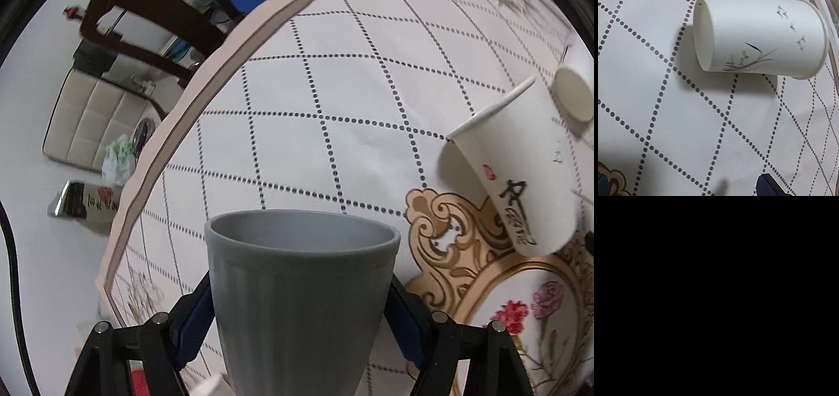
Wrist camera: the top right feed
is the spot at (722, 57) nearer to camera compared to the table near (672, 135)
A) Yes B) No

A)

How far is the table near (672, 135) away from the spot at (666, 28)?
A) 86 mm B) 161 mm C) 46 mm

A)

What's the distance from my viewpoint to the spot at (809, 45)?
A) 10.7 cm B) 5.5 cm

A)

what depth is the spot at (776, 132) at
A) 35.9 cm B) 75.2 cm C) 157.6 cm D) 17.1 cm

D)

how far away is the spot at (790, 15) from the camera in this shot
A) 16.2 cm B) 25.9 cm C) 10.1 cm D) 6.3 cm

C)

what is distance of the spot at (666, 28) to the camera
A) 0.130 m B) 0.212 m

A)

